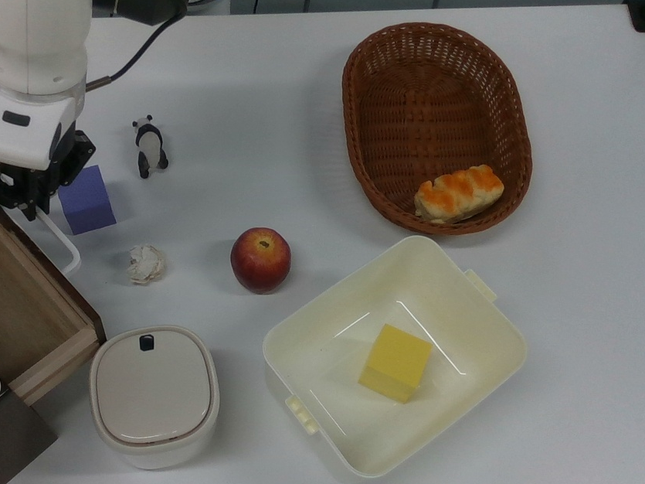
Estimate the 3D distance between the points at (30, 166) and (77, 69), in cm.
9.0
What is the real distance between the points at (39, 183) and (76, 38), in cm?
25.0
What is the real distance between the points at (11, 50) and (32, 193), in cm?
22.4
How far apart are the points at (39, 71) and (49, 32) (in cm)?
4.3
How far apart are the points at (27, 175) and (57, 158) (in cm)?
4.5
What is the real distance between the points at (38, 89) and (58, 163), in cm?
14.5
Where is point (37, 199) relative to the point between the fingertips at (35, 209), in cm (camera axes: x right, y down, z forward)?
0.4, -1.2, -0.4
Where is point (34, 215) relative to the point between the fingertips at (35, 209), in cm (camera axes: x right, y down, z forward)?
0.3, 0.7, -1.4
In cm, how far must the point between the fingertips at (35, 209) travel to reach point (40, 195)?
2.3
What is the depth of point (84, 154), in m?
0.728
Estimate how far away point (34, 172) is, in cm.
68.5
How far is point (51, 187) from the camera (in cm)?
74.0
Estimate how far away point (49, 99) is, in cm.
57.3
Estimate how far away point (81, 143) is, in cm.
72.2
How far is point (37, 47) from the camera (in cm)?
52.3
